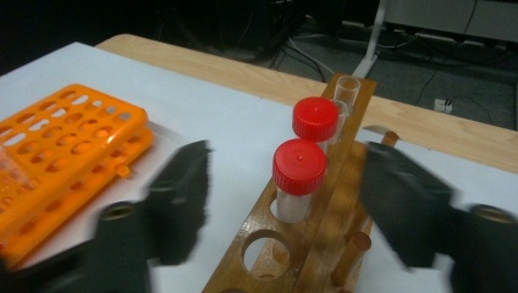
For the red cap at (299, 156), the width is 0.02 meters.
